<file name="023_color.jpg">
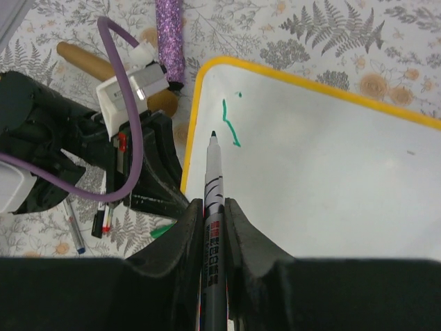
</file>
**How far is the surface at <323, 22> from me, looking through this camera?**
47.5 centimeters

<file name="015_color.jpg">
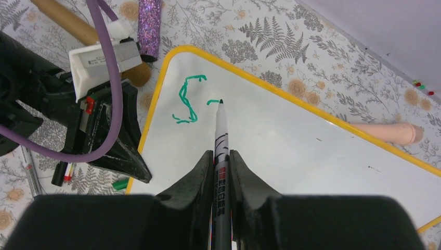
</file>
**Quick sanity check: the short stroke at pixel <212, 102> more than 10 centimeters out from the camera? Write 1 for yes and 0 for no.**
1

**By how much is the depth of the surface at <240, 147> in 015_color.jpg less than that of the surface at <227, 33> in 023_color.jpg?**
23.1 centimeters

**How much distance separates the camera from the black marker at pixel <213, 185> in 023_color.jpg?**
14.8 centimeters

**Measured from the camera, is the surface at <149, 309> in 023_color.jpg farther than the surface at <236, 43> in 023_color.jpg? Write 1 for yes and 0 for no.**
0

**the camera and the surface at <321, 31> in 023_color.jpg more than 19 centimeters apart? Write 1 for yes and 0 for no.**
1

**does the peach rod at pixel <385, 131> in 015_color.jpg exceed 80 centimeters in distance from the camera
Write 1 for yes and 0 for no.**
0

